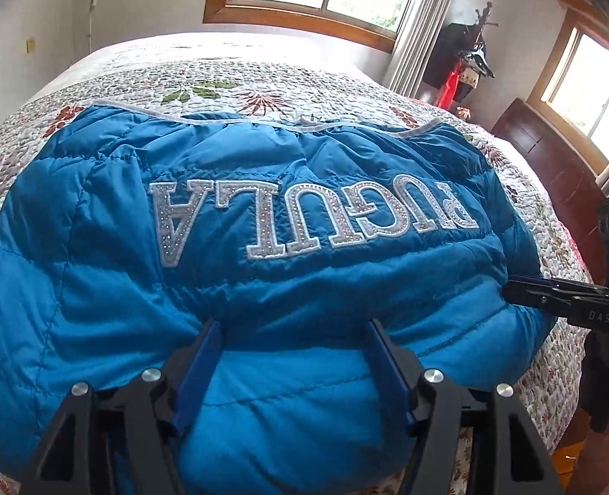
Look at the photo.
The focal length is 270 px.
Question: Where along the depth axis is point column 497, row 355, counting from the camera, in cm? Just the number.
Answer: 11

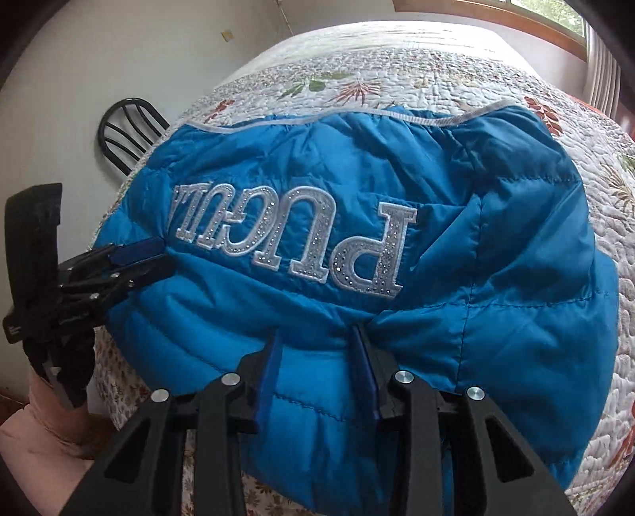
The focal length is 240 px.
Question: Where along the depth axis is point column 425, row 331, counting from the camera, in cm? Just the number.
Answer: 9

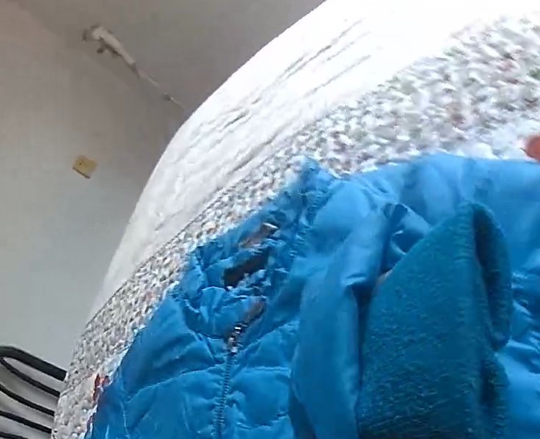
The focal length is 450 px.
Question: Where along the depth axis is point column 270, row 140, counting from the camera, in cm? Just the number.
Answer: 57

